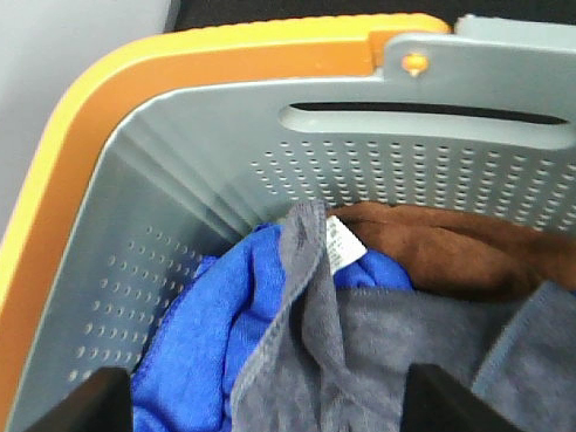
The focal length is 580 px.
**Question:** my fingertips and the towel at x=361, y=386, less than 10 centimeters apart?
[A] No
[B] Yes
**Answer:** [A] No

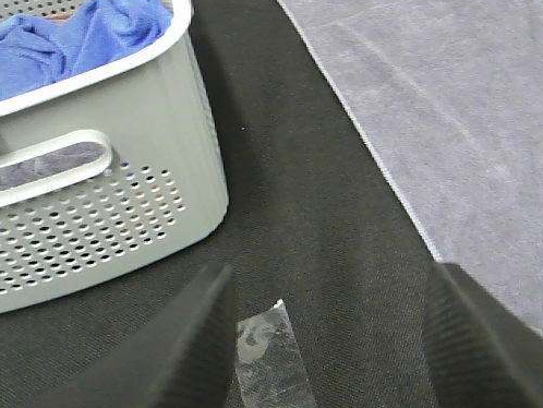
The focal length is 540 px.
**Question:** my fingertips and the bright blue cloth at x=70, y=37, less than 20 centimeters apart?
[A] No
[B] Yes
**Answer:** [A] No

